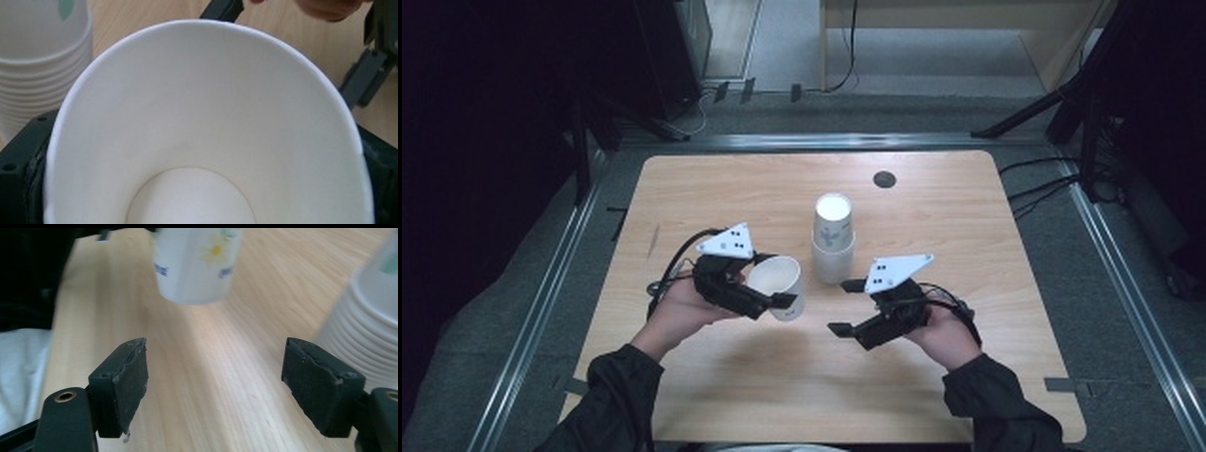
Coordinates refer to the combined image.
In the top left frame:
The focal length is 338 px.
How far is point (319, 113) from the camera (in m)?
0.079
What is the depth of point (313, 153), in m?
0.083
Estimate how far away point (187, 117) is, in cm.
10.4
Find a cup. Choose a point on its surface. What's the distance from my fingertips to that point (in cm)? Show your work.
Where the fingertips would meet: pixel (182, 145), depth ≈ 11.2 cm
Cup: pixel (196, 196), depth ≈ 12.1 cm
Ahead = object depth - fingertip depth = 12.1 - 11.2 = 0.9 cm
Right of the fingertips ≈ 0.6 cm
Down from the fingertips ≈ 1.9 cm
Straight-line distance = sqrt(ahead^2 + right^2 + down^2) = sqrt(0.9^2 + 0.6^2 + 1.9^2) = 2.2 cm
